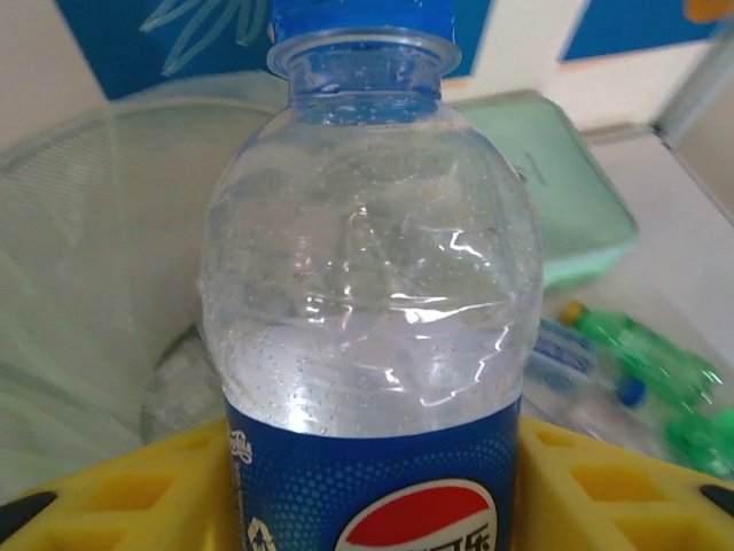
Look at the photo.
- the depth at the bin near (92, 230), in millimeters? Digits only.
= 318
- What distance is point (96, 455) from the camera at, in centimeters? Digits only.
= 33.0
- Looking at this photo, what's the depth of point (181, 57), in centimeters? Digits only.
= 43.6
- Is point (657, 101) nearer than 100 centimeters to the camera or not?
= Yes
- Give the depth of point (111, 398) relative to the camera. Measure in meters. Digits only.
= 0.388
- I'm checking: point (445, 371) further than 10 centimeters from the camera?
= No
